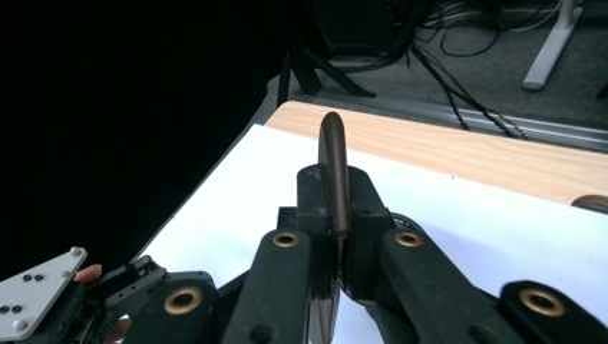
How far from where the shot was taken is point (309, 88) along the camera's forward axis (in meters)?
1.692

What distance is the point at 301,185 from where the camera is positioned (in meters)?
0.097

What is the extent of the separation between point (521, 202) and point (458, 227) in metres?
0.074

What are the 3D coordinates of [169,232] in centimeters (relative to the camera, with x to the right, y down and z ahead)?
(-23.3, 10.8, 54.3)

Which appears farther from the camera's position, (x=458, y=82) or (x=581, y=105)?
(x=458, y=82)

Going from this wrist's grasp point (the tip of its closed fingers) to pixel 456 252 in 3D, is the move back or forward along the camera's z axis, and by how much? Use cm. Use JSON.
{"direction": "forward", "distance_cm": 23.3}

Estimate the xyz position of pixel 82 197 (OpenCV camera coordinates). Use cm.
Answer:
(-75.0, 8.8, 105.1)

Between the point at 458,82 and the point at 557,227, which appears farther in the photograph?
the point at 458,82

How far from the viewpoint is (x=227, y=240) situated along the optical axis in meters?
0.484

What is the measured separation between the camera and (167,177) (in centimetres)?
128.6

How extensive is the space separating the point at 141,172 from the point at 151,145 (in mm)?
112

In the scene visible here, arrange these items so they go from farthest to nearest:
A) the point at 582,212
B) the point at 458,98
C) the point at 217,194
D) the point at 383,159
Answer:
the point at 458,98, the point at 217,194, the point at 383,159, the point at 582,212

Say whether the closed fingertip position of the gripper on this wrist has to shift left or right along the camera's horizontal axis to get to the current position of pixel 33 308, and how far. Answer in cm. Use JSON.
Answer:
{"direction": "left", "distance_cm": 18.3}

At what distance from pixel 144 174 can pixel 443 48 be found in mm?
1499

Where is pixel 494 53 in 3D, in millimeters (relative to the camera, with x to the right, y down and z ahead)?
(857, -528, 1390)

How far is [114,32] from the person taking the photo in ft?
3.345

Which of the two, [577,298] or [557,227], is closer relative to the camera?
[577,298]

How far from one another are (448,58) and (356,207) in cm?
165.9

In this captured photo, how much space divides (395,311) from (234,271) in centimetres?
40.7

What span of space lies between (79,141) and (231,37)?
75.6 centimetres

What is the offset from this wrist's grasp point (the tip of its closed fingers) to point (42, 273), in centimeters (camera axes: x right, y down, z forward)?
(-19.1, 6.5, 10.4)

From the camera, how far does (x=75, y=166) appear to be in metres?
1.014

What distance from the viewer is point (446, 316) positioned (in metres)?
0.052

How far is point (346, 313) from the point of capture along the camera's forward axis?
35.3cm

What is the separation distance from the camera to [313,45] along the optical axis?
157.9cm

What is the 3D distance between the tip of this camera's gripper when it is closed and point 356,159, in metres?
0.383

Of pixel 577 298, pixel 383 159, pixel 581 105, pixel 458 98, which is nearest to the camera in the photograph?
pixel 577 298
